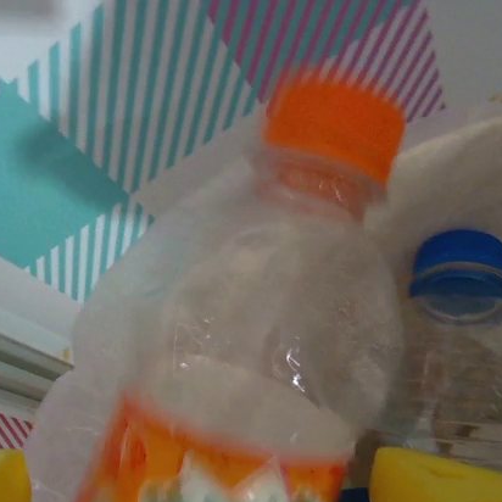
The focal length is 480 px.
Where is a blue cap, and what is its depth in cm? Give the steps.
Position in the image: (485, 274)
Edges: (463, 293), (467, 229)
Apparent size = sqrt((467 - 463)^2 + (293 - 229)^2) = 64 px
True size ≈ 2.2 cm
Distance from the camera = focal length * true size / apparent size = 480 * 2.2 / 64 = 16.5 cm
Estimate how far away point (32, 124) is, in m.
0.227
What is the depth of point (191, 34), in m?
0.211
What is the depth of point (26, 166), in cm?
24.4
